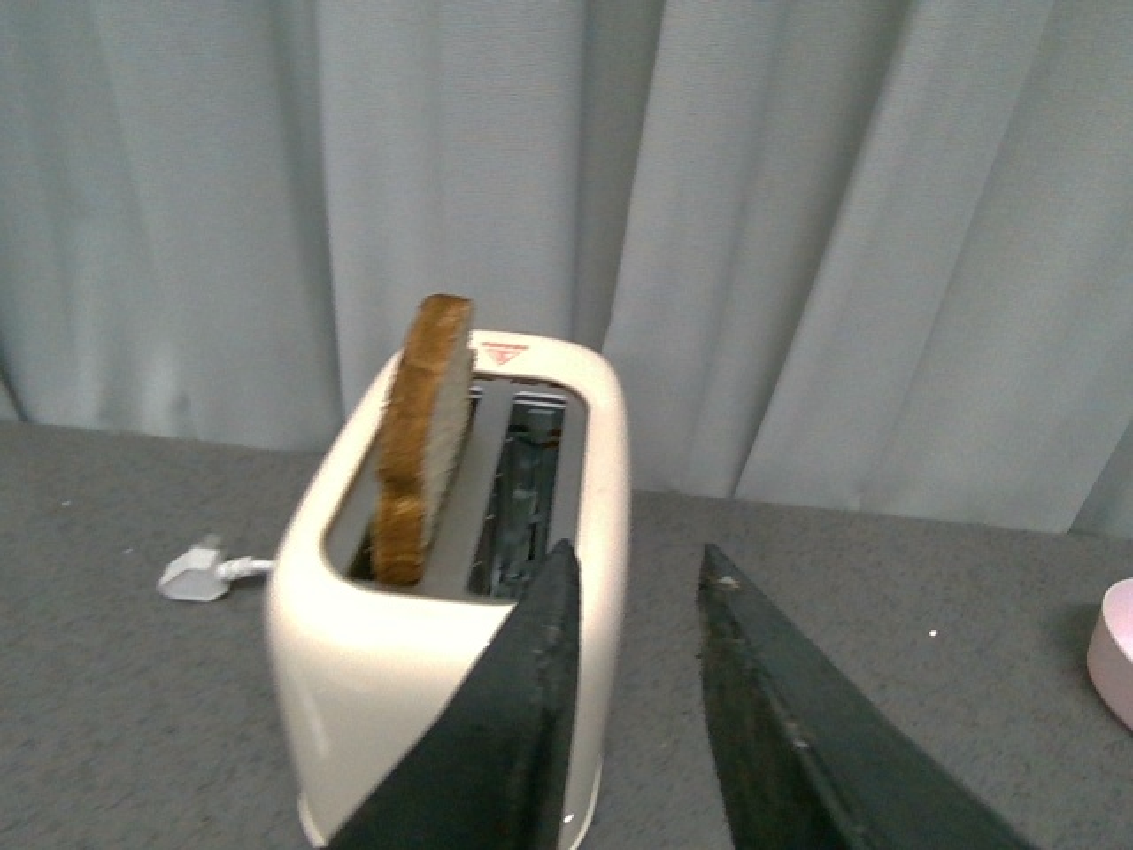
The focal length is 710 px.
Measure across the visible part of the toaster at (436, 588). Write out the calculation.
Physical size ≈ 12.1 cm
Opposite edges: (268, 586), (624, 591)
Size in the image = √((624 - 268)² + (591 - 586)²) = 356 px
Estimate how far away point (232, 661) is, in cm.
39.2
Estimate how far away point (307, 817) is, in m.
0.308
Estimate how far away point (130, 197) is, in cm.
45.9
